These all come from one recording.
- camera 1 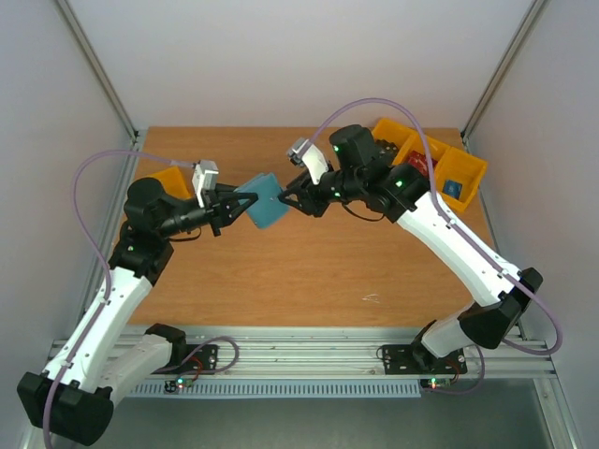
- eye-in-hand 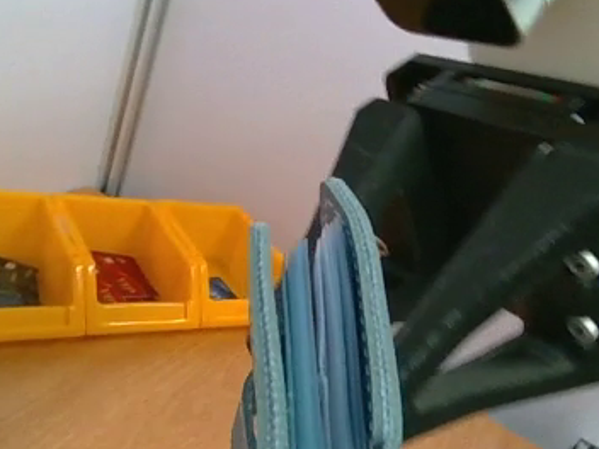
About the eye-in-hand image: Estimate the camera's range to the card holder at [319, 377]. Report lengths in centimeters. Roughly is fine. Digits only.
8
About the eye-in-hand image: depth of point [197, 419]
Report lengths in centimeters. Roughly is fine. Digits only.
61
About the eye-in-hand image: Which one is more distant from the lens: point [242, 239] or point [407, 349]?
point [242, 239]
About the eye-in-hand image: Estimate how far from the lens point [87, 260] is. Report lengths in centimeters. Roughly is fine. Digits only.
64
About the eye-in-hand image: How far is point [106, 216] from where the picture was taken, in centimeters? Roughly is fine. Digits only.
76
